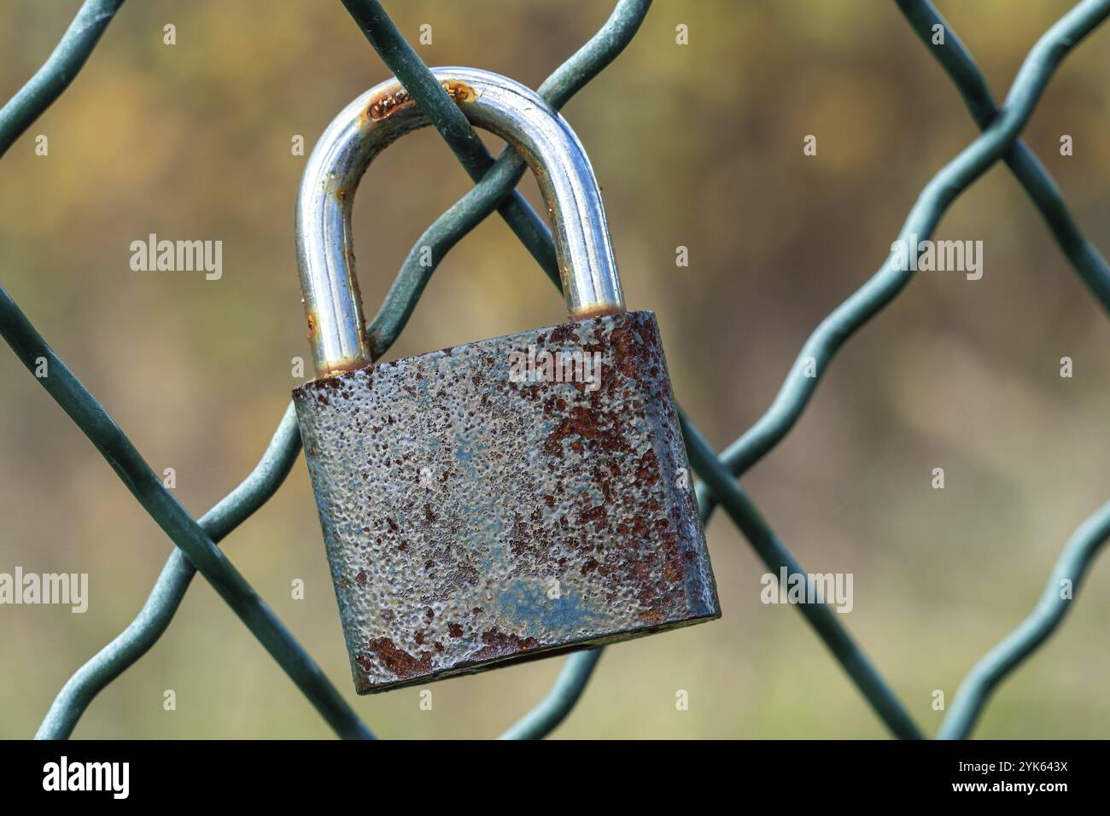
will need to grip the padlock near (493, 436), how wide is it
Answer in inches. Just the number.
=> 1.7
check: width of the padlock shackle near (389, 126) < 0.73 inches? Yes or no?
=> no
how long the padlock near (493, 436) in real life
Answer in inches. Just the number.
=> 2.7
